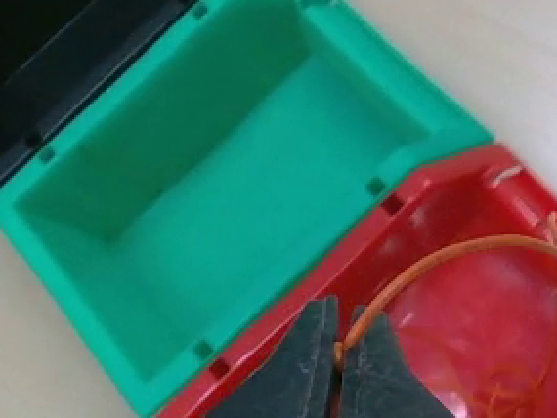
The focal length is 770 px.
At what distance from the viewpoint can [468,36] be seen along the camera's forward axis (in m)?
0.372

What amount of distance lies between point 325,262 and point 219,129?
0.127m

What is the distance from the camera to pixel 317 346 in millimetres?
116

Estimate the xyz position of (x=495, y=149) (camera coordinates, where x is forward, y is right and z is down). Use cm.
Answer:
(31.5, 9.2, -2.5)

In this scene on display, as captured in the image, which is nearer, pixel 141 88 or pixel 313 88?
pixel 141 88

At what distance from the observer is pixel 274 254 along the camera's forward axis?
0.370 metres

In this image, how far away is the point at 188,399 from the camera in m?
0.285

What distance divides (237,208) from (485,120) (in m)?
0.128

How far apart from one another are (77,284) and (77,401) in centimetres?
9.4

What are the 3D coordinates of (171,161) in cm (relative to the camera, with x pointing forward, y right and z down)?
(38.1, -5.1, -2.3)

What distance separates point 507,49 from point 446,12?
0.123 ft

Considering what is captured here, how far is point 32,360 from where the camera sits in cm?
39.8

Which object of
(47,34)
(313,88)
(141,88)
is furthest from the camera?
(47,34)

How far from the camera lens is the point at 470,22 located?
14.73 inches

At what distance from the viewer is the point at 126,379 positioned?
0.294m

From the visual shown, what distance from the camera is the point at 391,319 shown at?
0.343m

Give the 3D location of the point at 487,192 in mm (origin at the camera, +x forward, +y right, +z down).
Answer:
(308, 86, -7)

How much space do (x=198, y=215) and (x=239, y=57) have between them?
8.2 cm

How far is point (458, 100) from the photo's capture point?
0.365 meters

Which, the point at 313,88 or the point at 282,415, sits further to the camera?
the point at 313,88

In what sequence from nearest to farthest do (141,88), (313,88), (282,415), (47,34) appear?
(282,415), (141,88), (313,88), (47,34)

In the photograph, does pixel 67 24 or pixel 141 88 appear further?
pixel 67 24

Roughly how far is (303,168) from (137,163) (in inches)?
3.07
